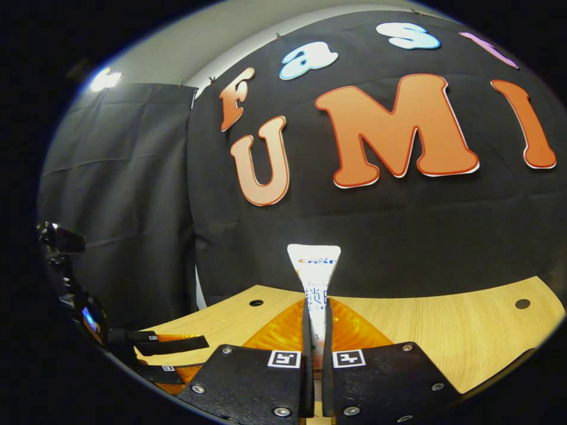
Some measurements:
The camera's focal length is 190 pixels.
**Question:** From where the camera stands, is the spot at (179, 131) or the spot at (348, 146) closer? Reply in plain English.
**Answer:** The spot at (348, 146) is nearer.

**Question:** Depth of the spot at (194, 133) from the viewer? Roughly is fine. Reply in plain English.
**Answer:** Around 837 mm.

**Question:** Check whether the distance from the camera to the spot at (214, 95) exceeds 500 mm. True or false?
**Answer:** True

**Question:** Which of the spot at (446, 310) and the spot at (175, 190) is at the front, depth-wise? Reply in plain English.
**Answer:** Going with the spot at (446, 310).

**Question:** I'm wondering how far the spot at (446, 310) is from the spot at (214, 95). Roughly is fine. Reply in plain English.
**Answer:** The distance is about 1351 mm.

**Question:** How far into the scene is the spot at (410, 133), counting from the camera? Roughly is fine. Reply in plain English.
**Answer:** Somewhere near 303 mm.

